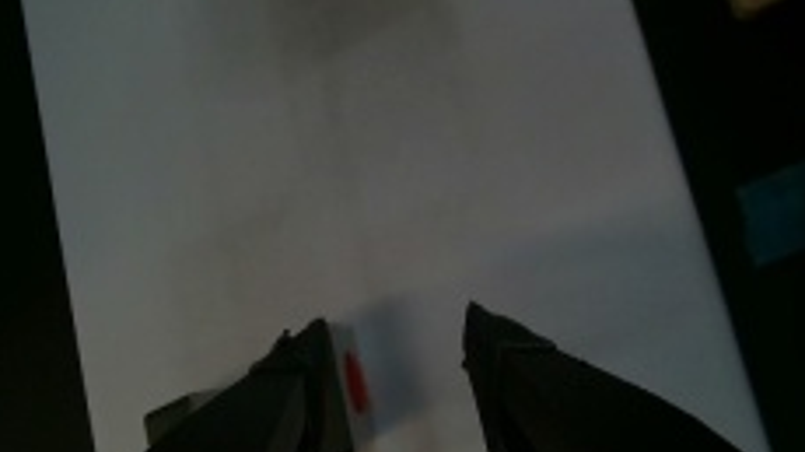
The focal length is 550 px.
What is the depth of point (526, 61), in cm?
21.8
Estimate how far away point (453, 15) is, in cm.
22.7
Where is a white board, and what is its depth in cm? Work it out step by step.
Pixel: (376, 145)
Opposite edges: (85, 371), (683, 185)
Span in pixels = √((683 − 85)² + (371 − 185)²) = 626 px
True span ≈ 26.3 cm
Distance = focal length × true span ÷ span in pixels = 550 × 26.3 ÷ 626 = 23.1 cm
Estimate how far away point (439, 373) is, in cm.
22.0
